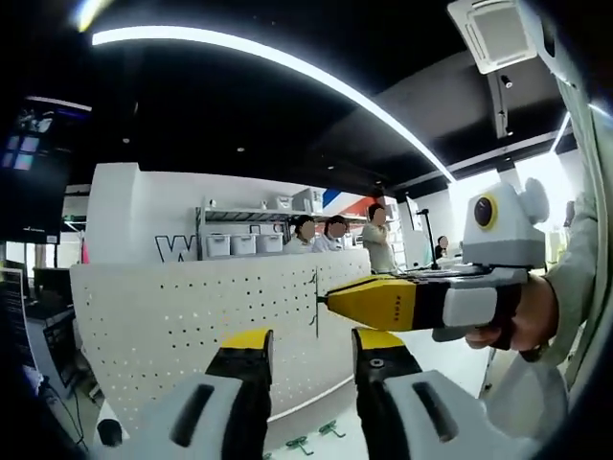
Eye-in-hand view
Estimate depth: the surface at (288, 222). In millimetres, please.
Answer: Around 3416 mm.
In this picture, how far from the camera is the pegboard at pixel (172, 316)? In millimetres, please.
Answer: That's 253 mm.
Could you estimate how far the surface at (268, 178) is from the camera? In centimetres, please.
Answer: Approximately 328.5 cm.
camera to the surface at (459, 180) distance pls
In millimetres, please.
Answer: Approximately 4408 mm.
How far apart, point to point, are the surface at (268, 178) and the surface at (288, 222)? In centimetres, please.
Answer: Straight line: 82.5 cm.
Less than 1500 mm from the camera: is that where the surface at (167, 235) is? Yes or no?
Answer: No
